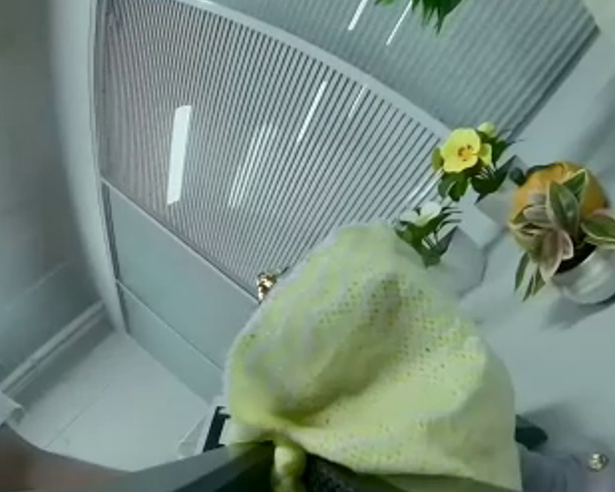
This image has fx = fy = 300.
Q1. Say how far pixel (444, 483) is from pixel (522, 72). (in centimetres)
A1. about 87.4 cm

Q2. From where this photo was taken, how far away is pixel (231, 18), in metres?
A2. about 0.860 m

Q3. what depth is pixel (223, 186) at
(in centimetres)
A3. about 124.6 cm

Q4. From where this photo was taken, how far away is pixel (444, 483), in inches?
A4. about 2.5 in

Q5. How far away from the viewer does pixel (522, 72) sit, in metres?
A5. about 0.610 m

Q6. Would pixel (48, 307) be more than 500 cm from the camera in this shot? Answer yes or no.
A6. no

